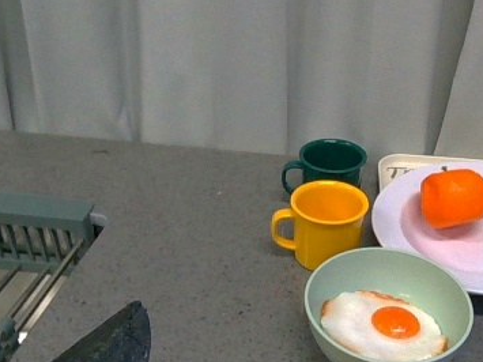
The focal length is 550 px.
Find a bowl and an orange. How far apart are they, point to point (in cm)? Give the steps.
Bowl: pixel (406, 275), depth: about 49.1 cm
Orange: pixel (456, 195), depth: about 56.3 cm
Difference in the image plane: about 9.9 cm
Depth difference = 56.3 - 49.1 = 7.2 cm
Straight-line distance = sqrt(difference in the image plane^2 + depth difference^2) = sqrt(9.9^2 + 7.2^2) = 12.2 cm
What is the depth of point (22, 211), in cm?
61.4
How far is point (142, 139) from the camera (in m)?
0.771
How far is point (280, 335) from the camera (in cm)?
47.3
